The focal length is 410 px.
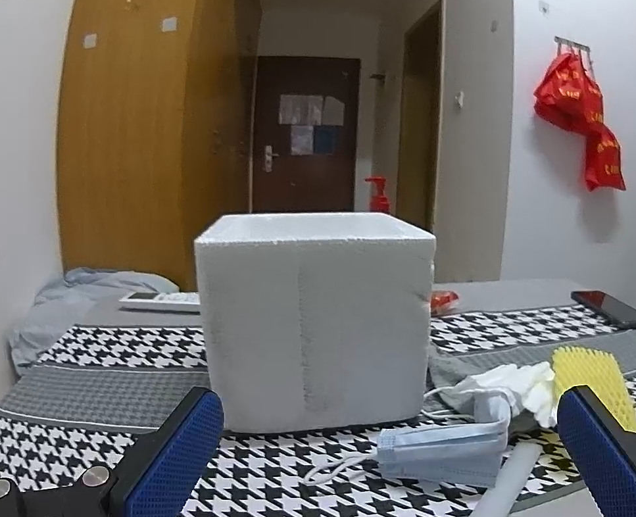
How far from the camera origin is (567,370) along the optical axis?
0.916ft

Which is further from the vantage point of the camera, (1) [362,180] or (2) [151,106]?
(1) [362,180]

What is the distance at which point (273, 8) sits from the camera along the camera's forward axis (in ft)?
11.47

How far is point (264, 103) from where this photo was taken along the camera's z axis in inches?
146.52

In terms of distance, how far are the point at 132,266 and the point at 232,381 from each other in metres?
1.39

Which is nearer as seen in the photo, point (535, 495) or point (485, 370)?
point (535, 495)

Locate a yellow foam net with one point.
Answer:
(594,383)

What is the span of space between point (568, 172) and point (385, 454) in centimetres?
159.8

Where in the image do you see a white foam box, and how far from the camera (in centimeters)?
(314,320), 28.9 centimeters

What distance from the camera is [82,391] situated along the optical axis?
0.35m

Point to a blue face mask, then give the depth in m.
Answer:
[442, 452], 0.229 m

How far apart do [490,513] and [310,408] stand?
0.16 m

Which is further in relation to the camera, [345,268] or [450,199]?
[450,199]

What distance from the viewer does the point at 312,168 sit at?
12.790 feet

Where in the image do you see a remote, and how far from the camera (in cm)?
[160,300], 58.5 cm

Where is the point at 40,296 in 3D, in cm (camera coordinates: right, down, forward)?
(-105.5, 12.9, 125.5)

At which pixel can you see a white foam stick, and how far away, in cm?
(502, 494), 21.0 cm

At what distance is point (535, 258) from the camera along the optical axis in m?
1.49

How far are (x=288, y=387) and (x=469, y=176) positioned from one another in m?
1.72

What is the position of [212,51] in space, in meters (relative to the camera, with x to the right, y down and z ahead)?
(-0.540, -0.974, 1.713)

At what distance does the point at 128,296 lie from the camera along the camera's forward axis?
598 mm

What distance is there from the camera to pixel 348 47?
3.64 m
